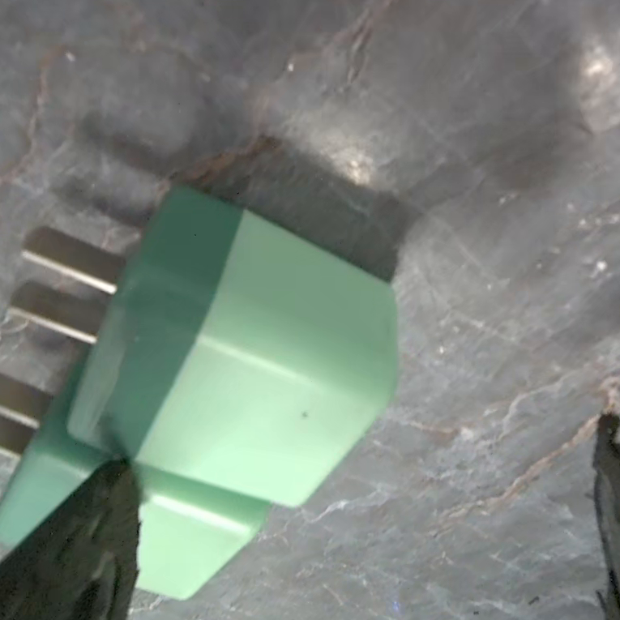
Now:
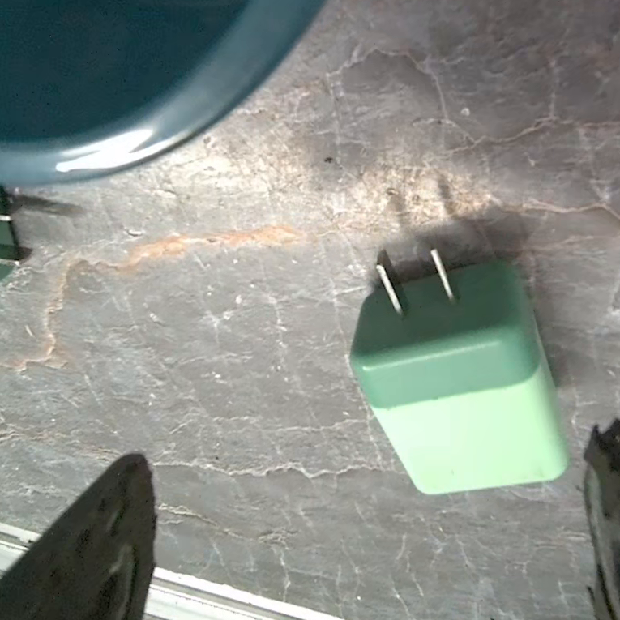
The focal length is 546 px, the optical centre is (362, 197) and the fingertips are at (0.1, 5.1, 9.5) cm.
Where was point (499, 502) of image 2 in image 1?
[359, 519]
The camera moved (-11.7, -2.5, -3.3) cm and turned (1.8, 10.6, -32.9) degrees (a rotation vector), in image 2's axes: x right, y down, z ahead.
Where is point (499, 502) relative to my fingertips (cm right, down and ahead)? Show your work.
Same point in image 1: (359, 519)
Lens distortion: small
Corrected for the turn = (359, 519) rotated by (-1.8, -10.6, 32.9) degrees = (67, 472)
Shift in x = 67 - 499 = -432 px
Pixels from centre = 67 - 362 = -295 px
Depth = (focal length * move right - pixels from centre * move ahead) / shift = (546 * (-11.7) - (-295) * (-3.3)) / (-432) = (-6388.2 - 973.5) / (-432) = -7361.7 / (-432) = 17.0 cm
Right of the camera: about 4.3 cm
Down from the camera: about 8.9 cm
From the fingertips = (right, down, depth) - fingertips = (4.3, 8.9, 17.0) - (0.1, 5.1, 9.5) = (4.2, 3.8, 7.5) cm
If I closed now, would that point be between the fingertips? no
